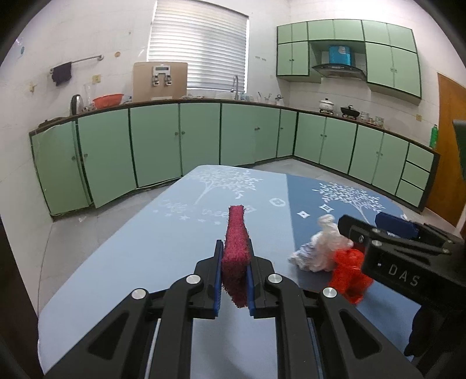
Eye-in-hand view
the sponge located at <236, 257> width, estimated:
1.5cm
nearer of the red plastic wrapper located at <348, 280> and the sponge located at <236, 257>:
the sponge
